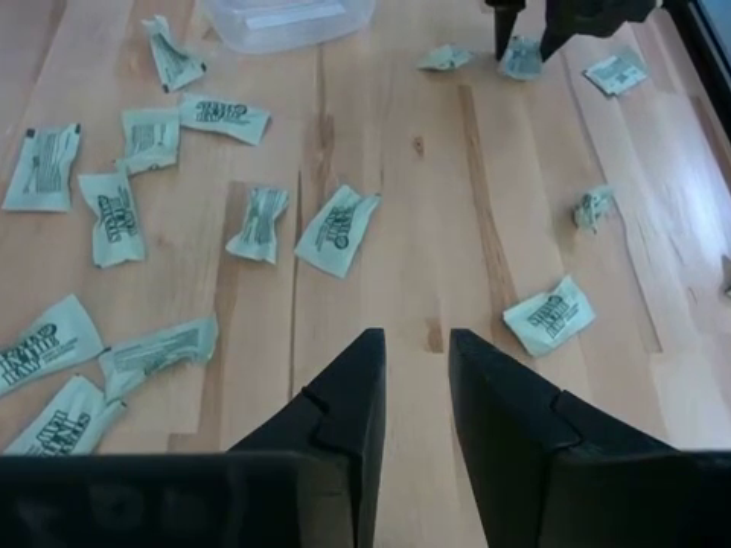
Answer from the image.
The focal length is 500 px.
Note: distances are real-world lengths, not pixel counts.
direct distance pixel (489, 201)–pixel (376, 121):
10.0 cm
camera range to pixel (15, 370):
24.6 cm
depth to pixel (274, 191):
31.2 cm
